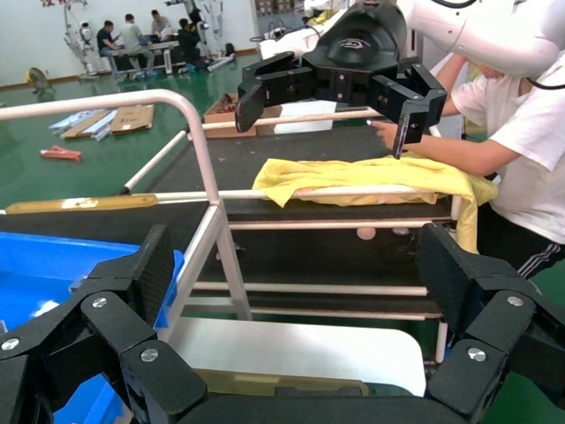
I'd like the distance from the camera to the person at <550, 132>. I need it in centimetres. approx. 99.7 centimetres
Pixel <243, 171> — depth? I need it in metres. approx. 1.457 metres
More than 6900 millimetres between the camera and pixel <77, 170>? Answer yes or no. no
